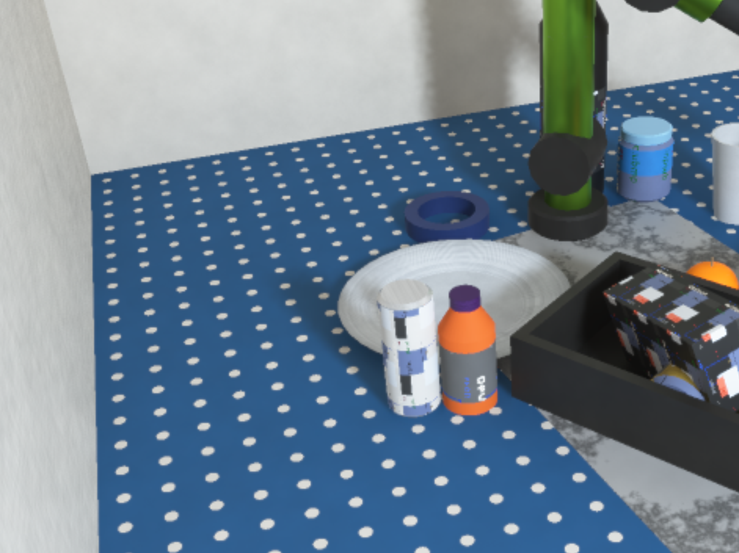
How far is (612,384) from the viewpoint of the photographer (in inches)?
36.85

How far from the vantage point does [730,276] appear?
1.101 m

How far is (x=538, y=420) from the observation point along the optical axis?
1004mm

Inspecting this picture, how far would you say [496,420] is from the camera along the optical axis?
1011mm

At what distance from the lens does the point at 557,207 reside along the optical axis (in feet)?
4.274

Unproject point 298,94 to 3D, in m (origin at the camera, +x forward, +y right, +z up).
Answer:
(1.616, -0.106, 0.278)

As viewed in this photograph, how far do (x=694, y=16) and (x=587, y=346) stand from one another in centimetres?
36.8

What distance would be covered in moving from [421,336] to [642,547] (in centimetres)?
28.1

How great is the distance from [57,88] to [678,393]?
0.911 meters

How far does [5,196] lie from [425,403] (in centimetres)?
42.3

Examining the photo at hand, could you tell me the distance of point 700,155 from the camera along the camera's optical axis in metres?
1.484

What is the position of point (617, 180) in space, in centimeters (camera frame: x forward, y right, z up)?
(138.9, 33.6, 13.1)

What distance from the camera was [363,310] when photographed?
1.185 m

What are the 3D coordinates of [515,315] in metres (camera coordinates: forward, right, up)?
(1.160, 0.165, -0.044)

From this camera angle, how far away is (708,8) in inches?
41.61

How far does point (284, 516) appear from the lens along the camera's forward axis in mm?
928
